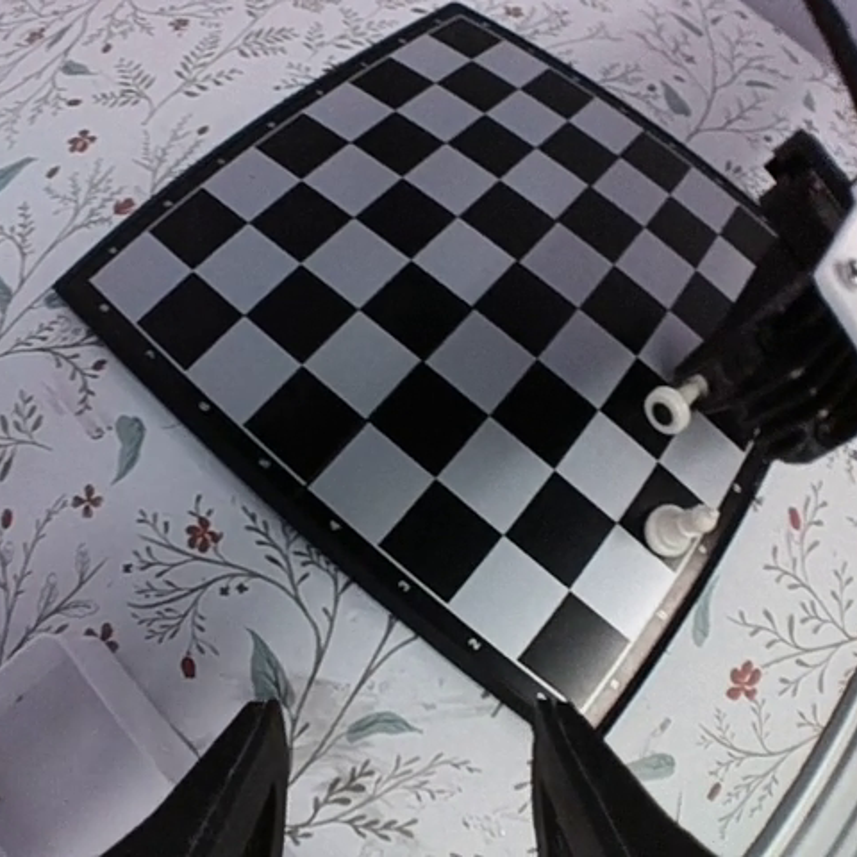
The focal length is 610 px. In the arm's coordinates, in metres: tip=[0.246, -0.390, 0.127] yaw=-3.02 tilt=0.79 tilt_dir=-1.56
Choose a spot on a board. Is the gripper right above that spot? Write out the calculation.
Board: at (415, 302)
Spot straight below the gripper: (372, 674)
Gap right in the picture ~ 0.013 m
Gap up in the picture ~ 0.139 m
Picture right, in the arm's axes = (cos(yaw), sin(yaw)) = (cos(-3.02), sin(-3.02)) = (-0.993, -0.121)
Picture up, in the arm's axes = (-sin(yaw), cos(yaw)) = (0.121, -0.993)
Move = gap right * picture right + gap up * picture up = 0.013 * (-0.993, -0.121) + 0.139 * (0.121, -0.993) = (0.004, -0.140) m
New position = tip + move = (0.246, -0.390) + (0.004, -0.140) = (0.250, -0.530) m
Length of the move = sqrt(0.004**2 + (-0.140)**2) = 0.140 m
Lined up (within 0.02 m)? 0.140 >= 0.02, so no
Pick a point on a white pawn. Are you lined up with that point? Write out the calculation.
White pawn: at (675, 527)
Spot straight below the gripper: (372, 674)
Gap right in the picture ~ 0.112 m
Gap up in the picture ~ 0.050 m
Picture right, in the arm's axes = (cos(yaw), sin(yaw)) = (cos(-3.02), sin(-3.02)) = (-0.993, -0.121)
Picture up, in the arm's axes = (-sin(yaw), cos(yaw)) = (0.121, -0.993)
Move = gap right * picture right + gap up * picture up = 0.112 * (-0.993, -0.121) + 0.050 * (0.121, -0.993) = (-0.105, -0.063) m
New position = tip + move = (0.246, -0.390) + (-0.105, -0.063) = (0.141, -0.453) m
Length of the move = sqrt((-0.105)**2 + (-0.063)**2) = 0.122 m
Lined up (within 0.02 m)? 0.122 >= 0.02, so no
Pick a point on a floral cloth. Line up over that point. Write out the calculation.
Floral cloth: at (25, 499)
Spot straight below the gripper: (372, 674)
Gap right in the picture ~ -0.143 m
Gap up in the picture ~ 0.058 m
Picture right, in the arm's axes = (cos(yaw), sin(yaw)) = (cos(-3.02), sin(-3.02)) = (-0.993, -0.121)
Picture up, in the arm's axes = (-sin(yaw), cos(yaw)) = (0.121, -0.993)
Move = gap right * picture right + gap up * picture up = -0.143 * (-0.993, -0.121) + 0.058 * (0.121, -0.993) = (0.149, -0.040) m
New position = tip + move = (0.246, -0.390) + (0.149, -0.040) = (0.395, -0.430) m
Length of the move = sqrt(0.149**2 + (-0.040)**2) = 0.154 m
Lined up to begin with (within 0.02 m)? 0.154 >= 0.02, so no
